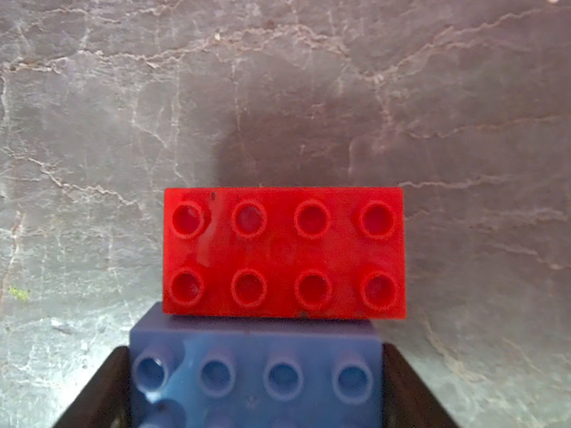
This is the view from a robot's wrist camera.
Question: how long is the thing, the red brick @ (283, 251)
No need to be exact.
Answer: 6 cm

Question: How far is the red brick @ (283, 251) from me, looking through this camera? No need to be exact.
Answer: 9 cm

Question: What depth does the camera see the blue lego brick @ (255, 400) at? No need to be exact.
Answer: 9 cm

